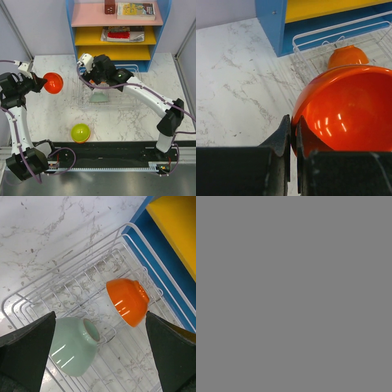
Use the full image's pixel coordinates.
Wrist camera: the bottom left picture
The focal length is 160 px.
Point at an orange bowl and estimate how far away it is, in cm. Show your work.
Pixel: (127, 301)
Opposite edges: (117, 279), (142, 318)
Size in the image = √((142 - 117)² + (318 - 279)²) = 46 px
Real size ≈ 9.8 cm
Depth = focal length · real size / size in the image = 160 · 9.8 / 46 = 34.1 cm
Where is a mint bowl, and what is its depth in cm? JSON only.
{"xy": [72, 348], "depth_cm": 27.0}
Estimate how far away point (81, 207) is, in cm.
44.0
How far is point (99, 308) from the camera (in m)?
0.414
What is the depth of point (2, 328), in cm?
35.7
